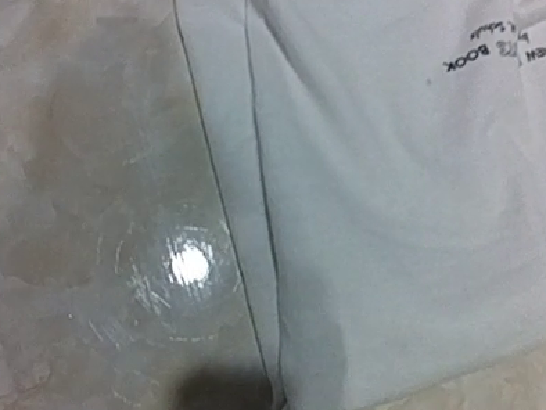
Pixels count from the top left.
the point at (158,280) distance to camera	154 mm
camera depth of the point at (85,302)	148 mm
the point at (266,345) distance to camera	153 mm
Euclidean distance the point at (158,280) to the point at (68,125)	68 mm
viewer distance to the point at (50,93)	167 mm
